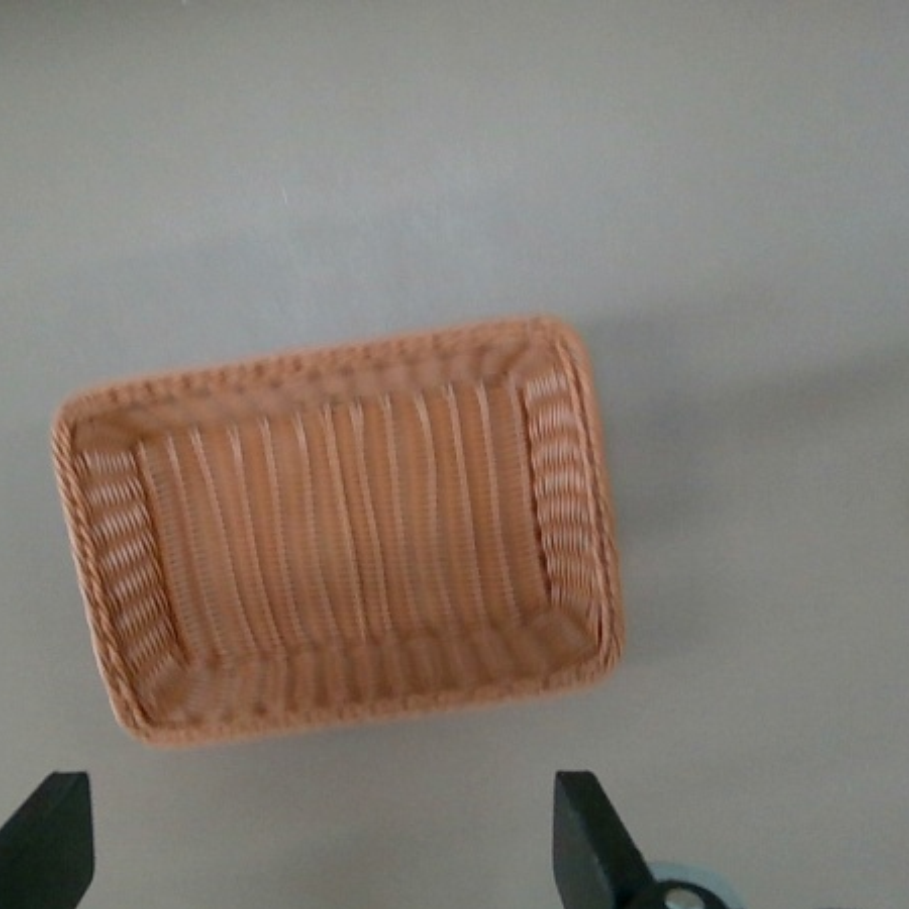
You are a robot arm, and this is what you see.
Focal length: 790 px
Question: Distance of the brown basket located at <342, 534> from the gripper fingertips?
Answer: 396 millimeters

